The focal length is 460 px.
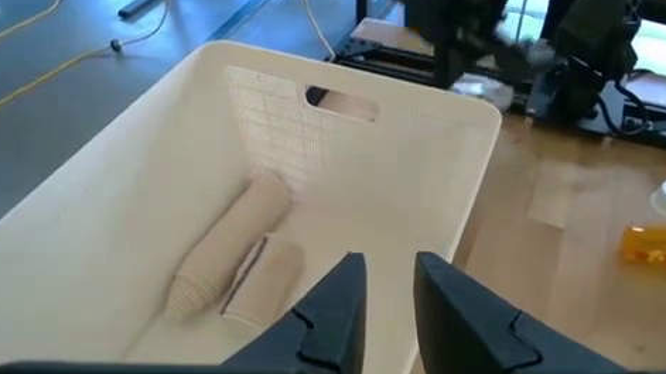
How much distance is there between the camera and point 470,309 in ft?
0.241

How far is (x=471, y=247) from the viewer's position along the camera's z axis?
0.550m

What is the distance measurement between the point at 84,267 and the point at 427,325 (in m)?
0.380

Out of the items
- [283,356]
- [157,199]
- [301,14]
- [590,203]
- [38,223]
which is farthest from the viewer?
[301,14]

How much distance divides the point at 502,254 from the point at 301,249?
0.238 metres

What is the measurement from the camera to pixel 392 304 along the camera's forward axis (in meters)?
0.497

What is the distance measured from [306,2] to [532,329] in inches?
121.12

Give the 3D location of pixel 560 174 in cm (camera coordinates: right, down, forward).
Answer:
(31.0, -1.7, 62.0)

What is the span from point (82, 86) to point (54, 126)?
0.329 metres

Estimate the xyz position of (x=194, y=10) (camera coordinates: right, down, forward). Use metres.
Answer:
(-0.897, -1.142, 2.967)

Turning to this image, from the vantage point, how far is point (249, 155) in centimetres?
57.0

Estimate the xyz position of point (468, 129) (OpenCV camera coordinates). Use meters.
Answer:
(0.125, -0.053, 0.421)

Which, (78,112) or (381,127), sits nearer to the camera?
(381,127)

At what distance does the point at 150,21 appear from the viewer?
9.491ft

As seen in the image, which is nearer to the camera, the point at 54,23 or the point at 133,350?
the point at 133,350

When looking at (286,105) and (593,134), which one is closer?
(286,105)

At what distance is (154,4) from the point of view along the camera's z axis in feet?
9.990

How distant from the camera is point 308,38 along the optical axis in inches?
105.90

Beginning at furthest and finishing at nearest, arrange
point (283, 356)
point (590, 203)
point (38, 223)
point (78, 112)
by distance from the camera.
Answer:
point (78, 112)
point (590, 203)
point (38, 223)
point (283, 356)

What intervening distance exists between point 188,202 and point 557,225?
442 millimetres

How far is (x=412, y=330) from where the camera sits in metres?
0.476

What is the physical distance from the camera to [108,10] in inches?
119.15

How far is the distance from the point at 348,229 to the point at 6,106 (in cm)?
255.1
